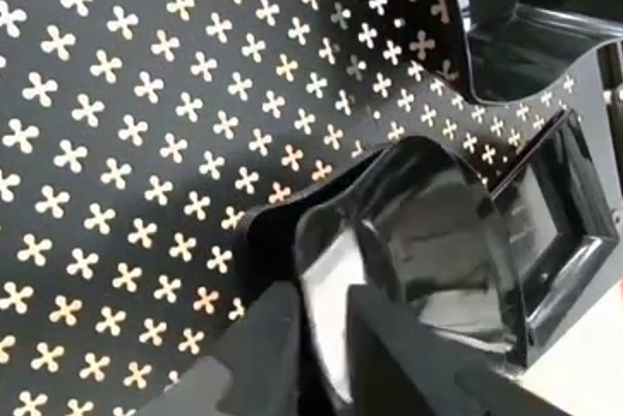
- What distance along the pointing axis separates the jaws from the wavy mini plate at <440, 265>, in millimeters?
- 48mm
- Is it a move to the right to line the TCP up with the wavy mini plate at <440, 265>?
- Yes
